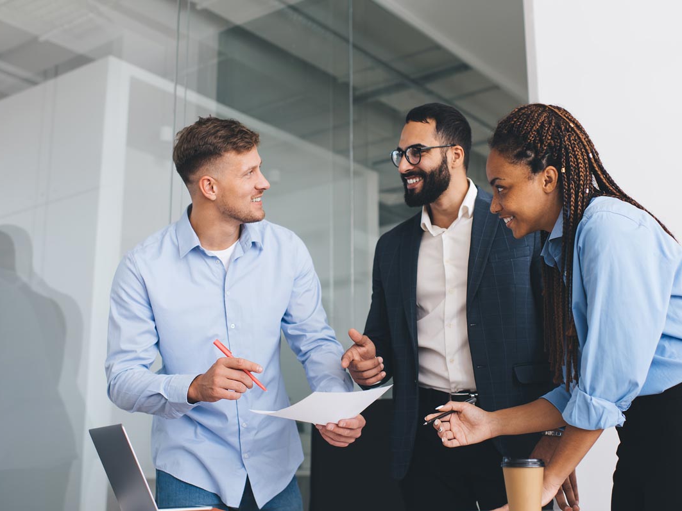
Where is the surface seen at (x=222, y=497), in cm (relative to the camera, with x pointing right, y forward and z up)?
(-31, 194, -64)

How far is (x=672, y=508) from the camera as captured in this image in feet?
4.22

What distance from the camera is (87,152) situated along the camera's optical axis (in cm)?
306

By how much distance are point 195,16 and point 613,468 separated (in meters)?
2.78

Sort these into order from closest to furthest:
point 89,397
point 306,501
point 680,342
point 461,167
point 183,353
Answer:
point 680,342 < point 183,353 < point 461,167 < point 89,397 < point 306,501

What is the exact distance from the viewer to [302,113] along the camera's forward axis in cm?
415

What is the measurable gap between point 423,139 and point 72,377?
1.65 metres

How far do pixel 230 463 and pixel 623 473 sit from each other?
3.40 ft

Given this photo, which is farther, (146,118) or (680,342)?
(146,118)

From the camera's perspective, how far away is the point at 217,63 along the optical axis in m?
3.69

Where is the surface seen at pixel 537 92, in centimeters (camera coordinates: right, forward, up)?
(84, 306, 70)

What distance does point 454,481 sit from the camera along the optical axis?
2144mm

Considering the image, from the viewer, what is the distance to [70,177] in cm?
299

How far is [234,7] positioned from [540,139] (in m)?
2.74

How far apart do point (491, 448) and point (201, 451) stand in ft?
2.70

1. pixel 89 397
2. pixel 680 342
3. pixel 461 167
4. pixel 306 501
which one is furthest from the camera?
pixel 306 501

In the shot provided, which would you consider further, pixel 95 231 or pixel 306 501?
pixel 306 501

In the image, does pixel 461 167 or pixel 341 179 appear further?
pixel 341 179

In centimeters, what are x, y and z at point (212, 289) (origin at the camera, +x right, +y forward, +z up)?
(-37, 212, -10)

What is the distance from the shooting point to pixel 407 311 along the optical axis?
227 centimetres

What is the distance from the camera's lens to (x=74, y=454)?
2.88 meters

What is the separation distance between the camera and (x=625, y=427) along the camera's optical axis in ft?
4.58

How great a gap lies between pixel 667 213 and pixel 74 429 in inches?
95.0
